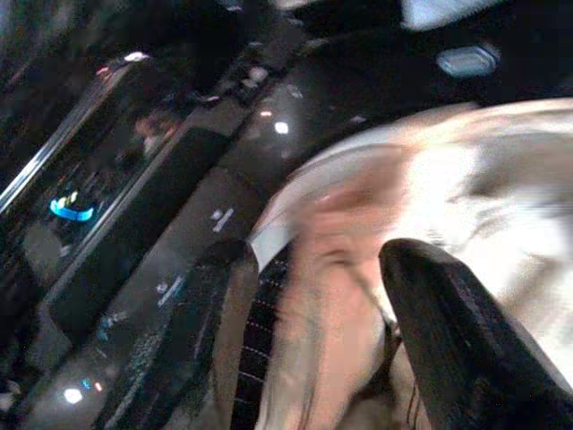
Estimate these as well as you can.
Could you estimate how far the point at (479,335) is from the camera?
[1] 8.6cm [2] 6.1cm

[2]

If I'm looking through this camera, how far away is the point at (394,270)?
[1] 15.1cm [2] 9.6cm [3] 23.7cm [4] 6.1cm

[2]

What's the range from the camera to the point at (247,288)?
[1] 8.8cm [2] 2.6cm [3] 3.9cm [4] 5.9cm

[1]

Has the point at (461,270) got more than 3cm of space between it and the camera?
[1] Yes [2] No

[1]

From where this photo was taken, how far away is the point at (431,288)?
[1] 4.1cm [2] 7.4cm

[2]

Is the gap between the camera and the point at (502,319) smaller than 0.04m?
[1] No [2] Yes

[1]

